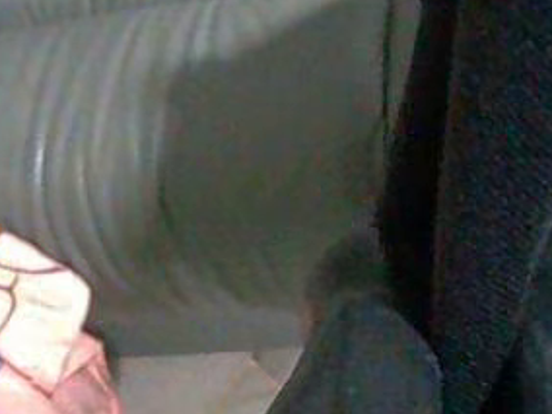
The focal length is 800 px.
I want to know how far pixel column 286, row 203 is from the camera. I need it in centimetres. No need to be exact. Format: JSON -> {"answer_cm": 49}
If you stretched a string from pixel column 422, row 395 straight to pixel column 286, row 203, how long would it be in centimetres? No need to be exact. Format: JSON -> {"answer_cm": 43}
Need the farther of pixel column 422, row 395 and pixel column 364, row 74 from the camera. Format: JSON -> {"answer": "pixel column 364, row 74"}
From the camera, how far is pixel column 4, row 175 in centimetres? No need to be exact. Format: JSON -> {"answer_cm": 54}
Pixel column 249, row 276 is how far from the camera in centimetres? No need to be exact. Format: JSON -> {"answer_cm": 52}
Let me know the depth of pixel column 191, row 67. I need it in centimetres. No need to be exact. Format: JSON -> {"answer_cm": 54}
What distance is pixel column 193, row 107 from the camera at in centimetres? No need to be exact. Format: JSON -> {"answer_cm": 52}
